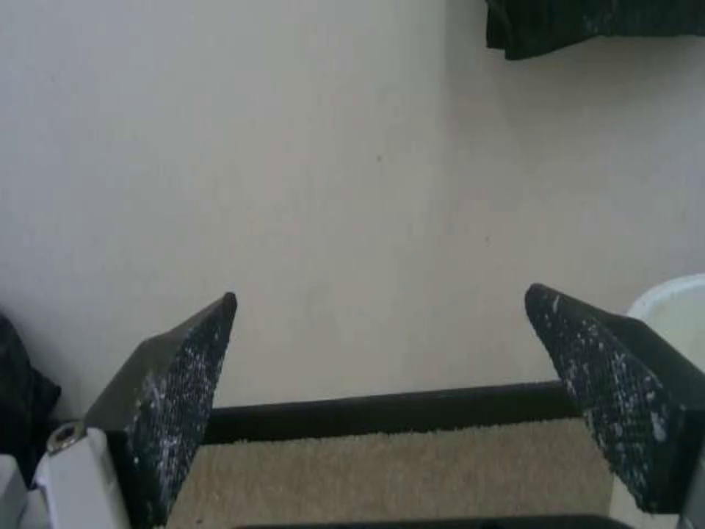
Is the spot at pixel [338, 350] nearer than 100 centimetres to the camera or not? Yes.
distance camera the spot at pixel [382, 115]
Roughly is fine. Spell it out. Forty-two centimetres.
Say which is nearer to the lens: the spot at pixel [515, 34] or the spot at pixel [186, 173]. The spot at pixel [515, 34].
i need the depth for the spot at pixel [377, 216]
Roughly is fine. Spell it out. Forty-six centimetres.
Report the depth value at the spot at pixel [425, 322]. Roughly is fine. Spell it out. Fifty-two centimetres.
does the spot at pixel [437, 499] exceed 74 centimetres in distance from the camera No.
